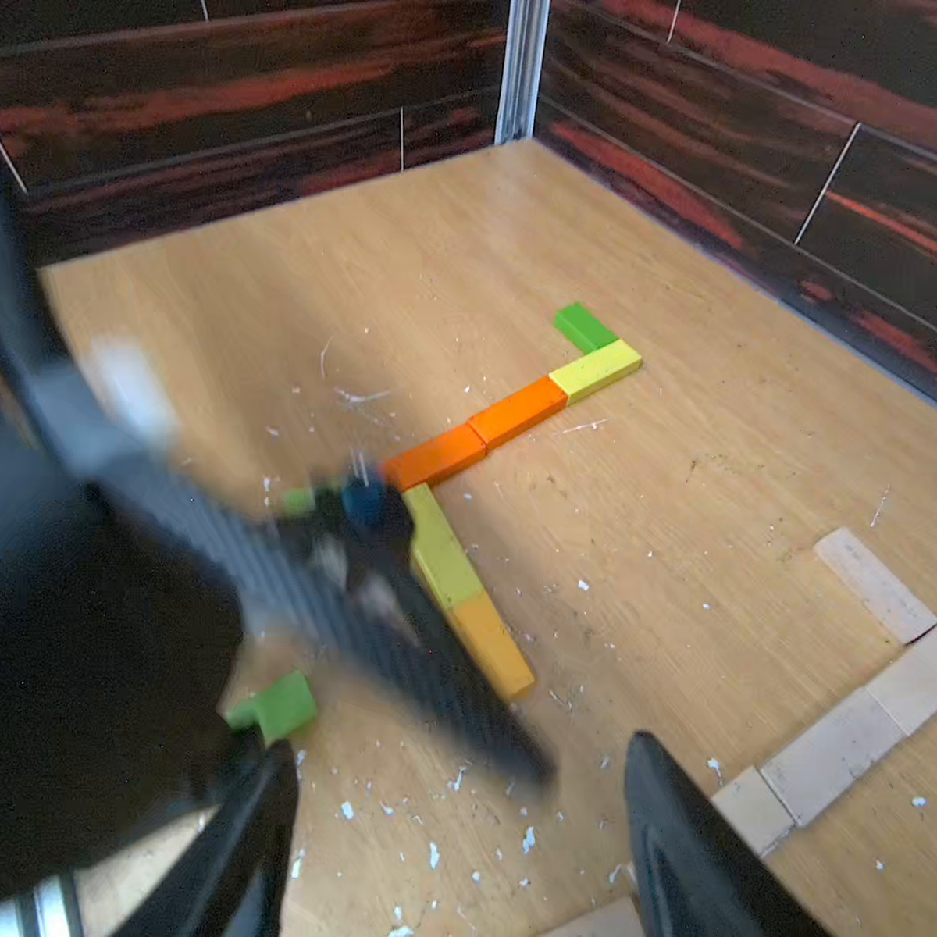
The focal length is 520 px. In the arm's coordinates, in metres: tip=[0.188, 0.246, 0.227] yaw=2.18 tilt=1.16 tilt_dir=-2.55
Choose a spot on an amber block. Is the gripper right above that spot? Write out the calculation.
Amber block: at (493, 643)
Where the gripper would land: (428, 872)
Gap right in the picture ≈ 0.036 m
Gap up in the picture ≈ 0.106 m
Picture right, in the arm's axes = (cos(yaw), sin(yaw)) = (cos(2.18), sin(2.18)) = (-0.572, 0.820)
Picture up, in the arm's axes = (-sin(yaw), cos(yaw)) = (-0.820, -0.572)
Move = gap right × picture right + gap up × picture up = 0.036 × (-0.572, 0.820) + 0.106 × (-0.820, -0.572) = (-0.108, -0.031) m
Goal = tip + move = (0.188, 0.246) + (-0.108, -0.031) = (0.080, 0.215) m
Distance to move = √((-0.108)² + (-0.031)²) = 0.112 m
Lined up (within 0.02 m)? 0.112 ≥ 0.02, so no
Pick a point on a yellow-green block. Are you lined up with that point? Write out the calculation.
Yellow-green block: at (440, 551)
Where the gripper would land: (428, 872)
Gap right in the picture ≈ 0.004 m
Gap up in the picture ≈ 0.164 m
Picture right, in the arm's axes = (cos(yaw), sin(yaw)) = (cos(2.18), sin(2.18)) = (-0.572, 0.820)
Picture up, in the arm's axes = (-sin(yaw), cos(yaw)) = (-0.820, -0.572)
Move = gap right × picture right + gap up × picture up = 0.004 × (-0.572, 0.820) + 0.164 × (-0.820, -0.572) = (-0.137, -0.091) m
Goal = tip + move = (0.188, 0.246) + (-0.137, -0.091) = (0.051, 0.155) m
Distance to move = √((-0.137)² + (-0.091)²) = 0.164 m
Lined up (within 0.02 m)? 0.164 ≥ 0.02, so no
